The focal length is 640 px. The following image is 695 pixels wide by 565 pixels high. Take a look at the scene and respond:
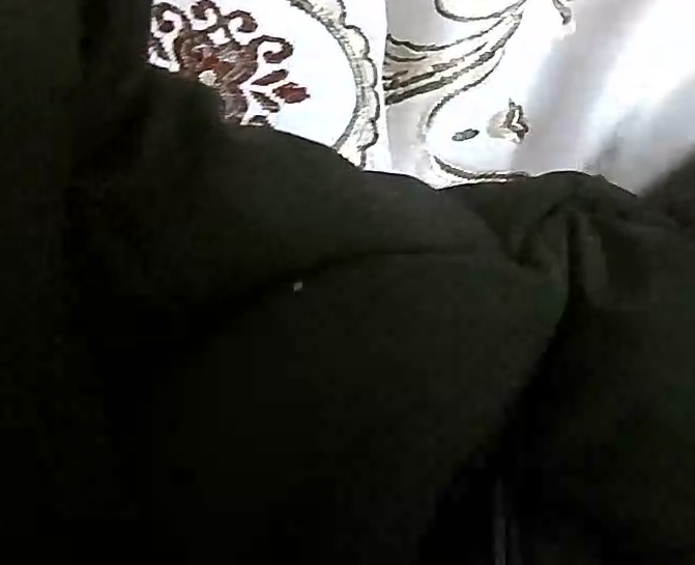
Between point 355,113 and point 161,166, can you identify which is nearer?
point 161,166

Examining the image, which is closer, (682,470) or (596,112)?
(682,470)

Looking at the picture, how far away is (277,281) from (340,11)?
8.9 centimetres

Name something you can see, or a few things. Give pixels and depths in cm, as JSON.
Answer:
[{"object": "large black padded jacket", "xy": [190, 354], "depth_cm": 7.6}, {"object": "patterned satin bedspread", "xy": [585, 20], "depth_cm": 17.1}]

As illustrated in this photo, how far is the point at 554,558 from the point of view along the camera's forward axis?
78 millimetres

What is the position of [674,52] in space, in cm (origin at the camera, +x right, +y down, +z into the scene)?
(9.5, -7.2, 16.7)

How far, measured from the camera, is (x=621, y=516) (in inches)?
3.30

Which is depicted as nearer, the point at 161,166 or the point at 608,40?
the point at 161,166

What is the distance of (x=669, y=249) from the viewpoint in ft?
0.329

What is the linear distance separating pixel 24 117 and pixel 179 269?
0.086 feet

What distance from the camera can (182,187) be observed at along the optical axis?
7.5 centimetres

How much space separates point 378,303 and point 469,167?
0.314 ft

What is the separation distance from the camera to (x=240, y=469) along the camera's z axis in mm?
75

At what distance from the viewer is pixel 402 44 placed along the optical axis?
16.4cm

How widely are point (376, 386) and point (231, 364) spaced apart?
1.8 cm

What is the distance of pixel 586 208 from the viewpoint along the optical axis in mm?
108

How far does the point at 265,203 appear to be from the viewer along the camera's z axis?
79 mm

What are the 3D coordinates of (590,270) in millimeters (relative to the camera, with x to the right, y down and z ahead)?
(39, -2, 97)
